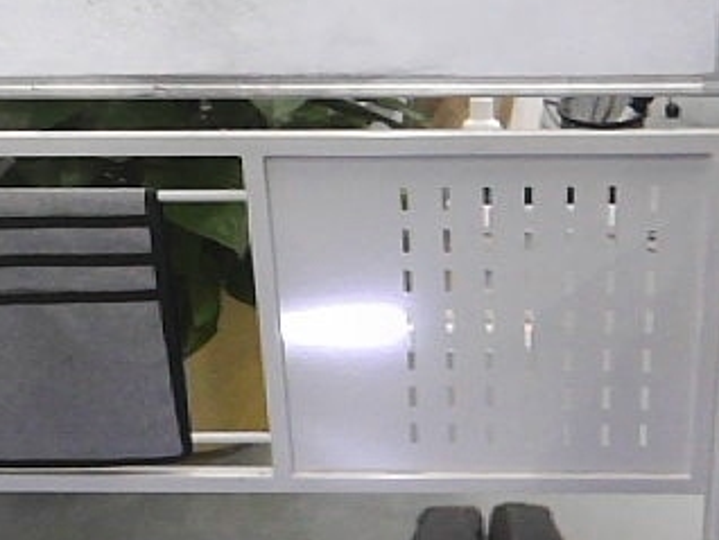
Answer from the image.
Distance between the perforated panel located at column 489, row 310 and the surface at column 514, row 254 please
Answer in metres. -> Around 0.067 m
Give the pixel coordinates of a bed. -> Not in this picture
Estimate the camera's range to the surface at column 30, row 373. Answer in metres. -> Around 1.182 m
